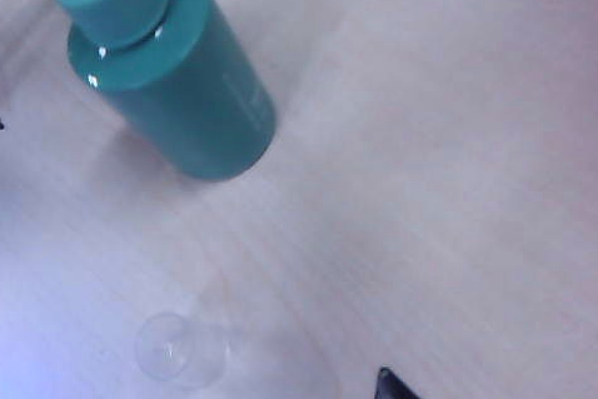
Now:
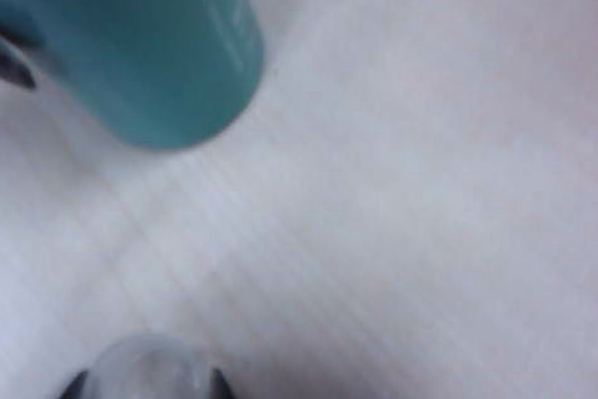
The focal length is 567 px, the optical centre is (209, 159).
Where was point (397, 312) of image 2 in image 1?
[372, 261]
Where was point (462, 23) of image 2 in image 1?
[410, 82]
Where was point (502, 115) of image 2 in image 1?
[435, 138]
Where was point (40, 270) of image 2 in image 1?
[145, 251]
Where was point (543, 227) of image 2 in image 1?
[460, 204]
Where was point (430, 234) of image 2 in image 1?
[392, 213]
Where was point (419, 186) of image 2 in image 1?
[385, 185]
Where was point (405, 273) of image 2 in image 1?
[377, 237]
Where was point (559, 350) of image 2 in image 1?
[470, 277]
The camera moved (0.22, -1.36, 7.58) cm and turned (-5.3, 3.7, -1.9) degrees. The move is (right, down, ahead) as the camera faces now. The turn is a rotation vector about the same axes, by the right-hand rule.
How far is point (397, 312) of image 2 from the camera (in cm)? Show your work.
Same point in image 1: (372, 261)
Lens distortion: small
With the camera's turn undone = (372, 261) rotated by (5.3, -3.7, 1.9) degrees = (329, 211)
Parallax in y = 211 − 312 = -101 px
Pixels from centre = 211 − 159 = 52 px
Depth = (focal length × move down − pixels from centre × move ahead) ÷ parallax = (567 × (-1.36) − 52 × 7.58) ÷ (-101) = (-771.12 − 394.16) ÷ (-101) = -1165.28 ÷ (-101) = 11.5 cm
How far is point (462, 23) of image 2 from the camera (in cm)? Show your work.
Same point in image 1: (410, 82)
Lens distortion: small
With the camera's turn undone = (410, 82) rotated by (5.3, -3.7, 1.9) degrees = (376, 36)
Parallax in x = 376 − 462 = -86 px
Pixels from centre = 376 − 209 = 167 px
Depth = (focal length × move right − pixels from centre × move ahead) ÷ parallax = (567 × 0.22 − 167 × 7.58) ÷ (-86) = (124.74 − 1265.86) ÷ (-86) = -1141.12 ÷ (-86) = 13.3 cm
